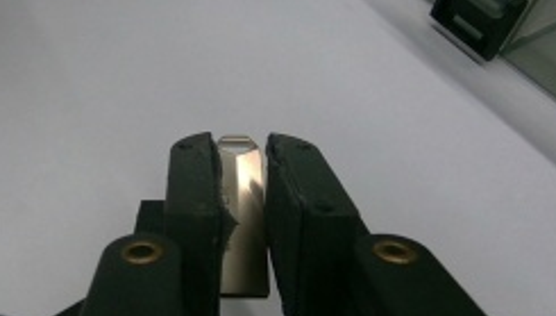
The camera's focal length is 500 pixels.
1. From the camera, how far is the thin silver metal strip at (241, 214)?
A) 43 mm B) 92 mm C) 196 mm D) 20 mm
B)
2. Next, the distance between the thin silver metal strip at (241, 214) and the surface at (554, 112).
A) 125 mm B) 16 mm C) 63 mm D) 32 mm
A)
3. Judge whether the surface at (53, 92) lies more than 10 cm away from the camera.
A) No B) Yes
B)
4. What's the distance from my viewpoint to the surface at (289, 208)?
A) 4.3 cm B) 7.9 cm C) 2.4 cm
B)
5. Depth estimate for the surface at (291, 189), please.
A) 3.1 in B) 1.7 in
A)
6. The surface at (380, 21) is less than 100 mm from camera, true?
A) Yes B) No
B)
